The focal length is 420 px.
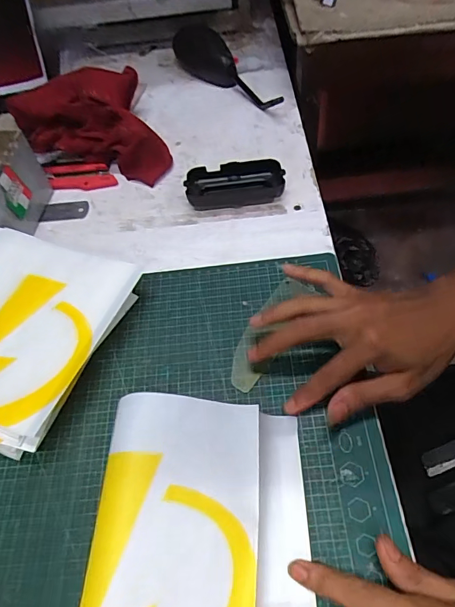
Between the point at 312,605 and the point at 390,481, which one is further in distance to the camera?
the point at 390,481

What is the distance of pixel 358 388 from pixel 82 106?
475 mm

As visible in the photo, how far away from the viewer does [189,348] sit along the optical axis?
38.6cm

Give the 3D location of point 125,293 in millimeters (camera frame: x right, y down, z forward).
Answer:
(-96, -9, 395)

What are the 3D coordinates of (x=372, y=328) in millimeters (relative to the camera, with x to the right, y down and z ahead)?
(109, 19, 309)

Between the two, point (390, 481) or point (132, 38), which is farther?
point (132, 38)

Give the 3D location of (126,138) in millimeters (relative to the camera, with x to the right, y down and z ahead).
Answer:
(-130, -211, 547)

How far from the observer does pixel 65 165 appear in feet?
1.851

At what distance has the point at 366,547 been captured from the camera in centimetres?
27.9

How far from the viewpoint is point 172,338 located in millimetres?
395

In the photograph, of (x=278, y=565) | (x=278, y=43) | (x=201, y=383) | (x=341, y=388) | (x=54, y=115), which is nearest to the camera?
(x=278, y=565)

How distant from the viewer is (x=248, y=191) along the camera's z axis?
50.2 centimetres

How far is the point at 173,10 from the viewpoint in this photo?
735 mm

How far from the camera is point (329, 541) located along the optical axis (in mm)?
284

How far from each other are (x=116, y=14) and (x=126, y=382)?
2.264 ft

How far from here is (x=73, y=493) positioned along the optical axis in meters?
0.321

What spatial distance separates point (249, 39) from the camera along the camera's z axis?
0.787 m

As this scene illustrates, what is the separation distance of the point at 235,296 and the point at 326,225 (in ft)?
0.456

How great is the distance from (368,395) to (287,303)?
9.6 cm

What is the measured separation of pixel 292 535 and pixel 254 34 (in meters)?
0.835

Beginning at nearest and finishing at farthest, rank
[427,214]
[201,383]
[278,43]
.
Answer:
[201,383] → [278,43] → [427,214]

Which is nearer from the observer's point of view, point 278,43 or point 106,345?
point 106,345

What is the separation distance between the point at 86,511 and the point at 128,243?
28.3cm
